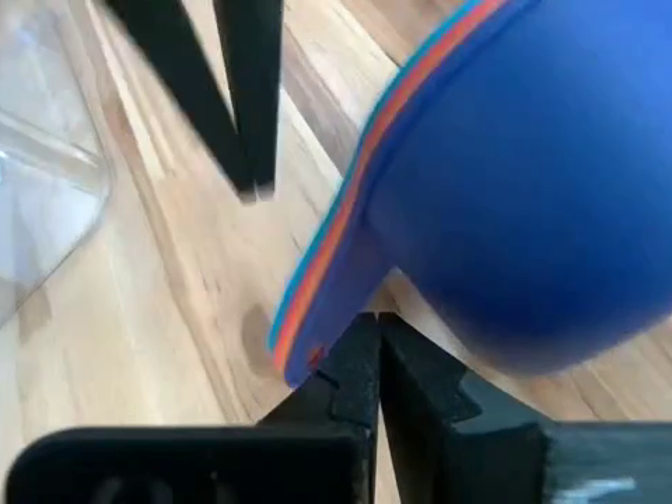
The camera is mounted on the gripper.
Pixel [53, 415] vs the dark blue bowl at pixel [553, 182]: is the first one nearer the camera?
nope
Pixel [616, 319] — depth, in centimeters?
approximately 7.7 cm
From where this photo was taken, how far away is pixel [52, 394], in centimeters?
approximately 24.1 cm
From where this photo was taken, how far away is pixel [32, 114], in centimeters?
approximately 32.7 cm
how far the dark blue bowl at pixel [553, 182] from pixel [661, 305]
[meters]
approximately 0.027 m
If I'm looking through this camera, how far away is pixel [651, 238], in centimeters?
approximately 7.0 cm
